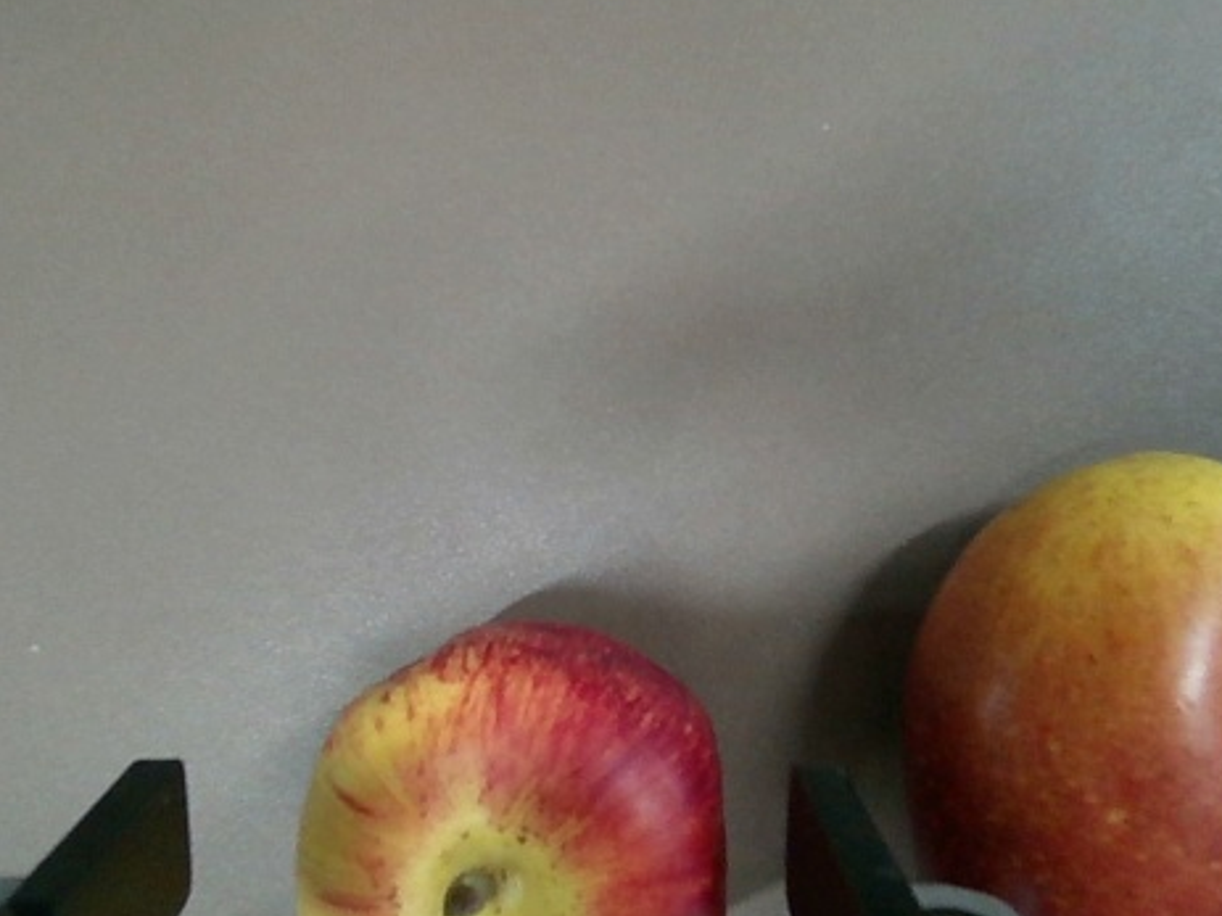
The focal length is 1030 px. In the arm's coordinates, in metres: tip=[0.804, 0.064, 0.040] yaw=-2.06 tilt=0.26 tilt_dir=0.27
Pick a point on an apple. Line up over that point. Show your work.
Apple: at (510, 838)
Going straight down, the gripper lands at: (487, 820)
Error right in the image: about 0.009 m
Error up in the image: about 0.005 m
Image right, in the arm's axes = (cos(yaw), sin(yaw)) = (cos(-2.06), sin(-2.06)) = (-0.470, -0.883)
Image up, in the arm's axes = (-sin(yaw), cos(yaw)) = (0.883, -0.470)
Move = error right * image right + error up * image up = 0.009 * (-0.470, -0.883) + 0.005 * (0.883, -0.470) = (0.000, -0.010) m
Goal = tip + move = (0.804, 0.064) + (0.000, -0.010) = (0.804, 0.054) m
Length of the move = sqrt(0.000^2 + (-0.010)^2) = 0.010 m
Lined up already (within 0.02 m)? 0.010 < 0.02, so yes
